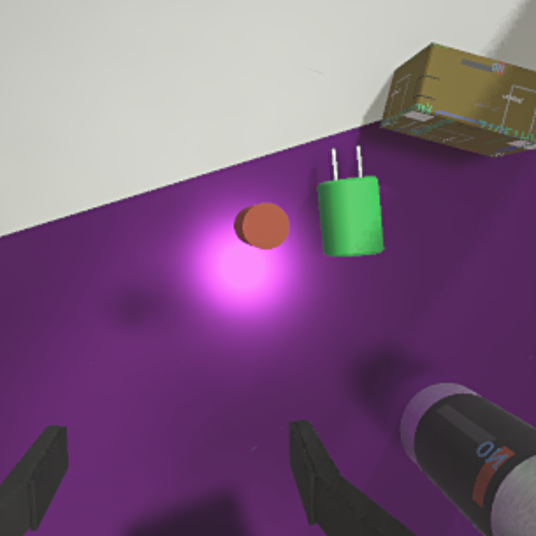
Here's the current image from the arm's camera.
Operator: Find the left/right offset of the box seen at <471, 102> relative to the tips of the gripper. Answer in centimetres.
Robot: 13.1 cm right
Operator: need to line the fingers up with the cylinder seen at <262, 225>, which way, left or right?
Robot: right
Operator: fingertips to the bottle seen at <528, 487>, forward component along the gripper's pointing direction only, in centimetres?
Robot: 1.4 cm
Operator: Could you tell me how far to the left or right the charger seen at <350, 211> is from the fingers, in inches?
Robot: 3.1 in right
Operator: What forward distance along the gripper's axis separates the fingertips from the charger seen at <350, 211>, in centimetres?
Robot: 7.4 cm
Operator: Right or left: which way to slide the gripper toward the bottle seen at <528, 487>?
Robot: right
